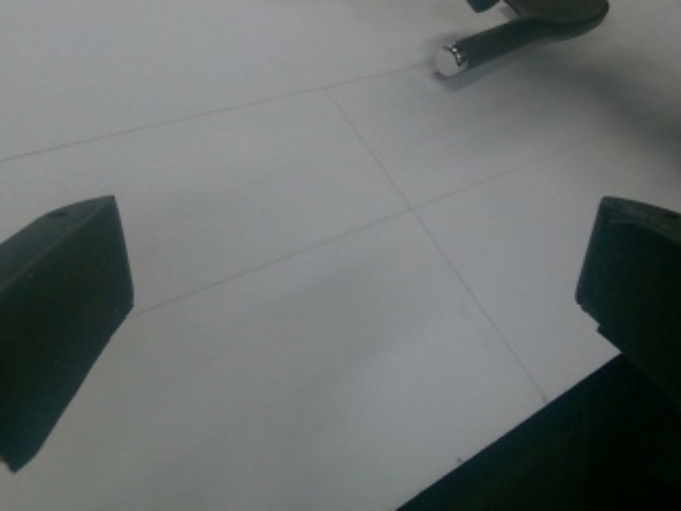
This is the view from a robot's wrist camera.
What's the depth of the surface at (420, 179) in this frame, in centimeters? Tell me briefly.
24.8 cm.

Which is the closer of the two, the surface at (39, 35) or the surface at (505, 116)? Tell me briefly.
Going with the surface at (39, 35).

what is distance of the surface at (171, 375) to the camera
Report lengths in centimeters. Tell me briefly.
16.9 cm, roughly.

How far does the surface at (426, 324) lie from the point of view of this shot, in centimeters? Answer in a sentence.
I'd say 20.6 cm.

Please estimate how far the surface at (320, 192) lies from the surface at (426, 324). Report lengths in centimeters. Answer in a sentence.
It's about 8.1 cm.

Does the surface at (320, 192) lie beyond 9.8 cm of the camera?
Yes

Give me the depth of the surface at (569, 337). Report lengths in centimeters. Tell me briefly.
About 22.0 cm from the camera.

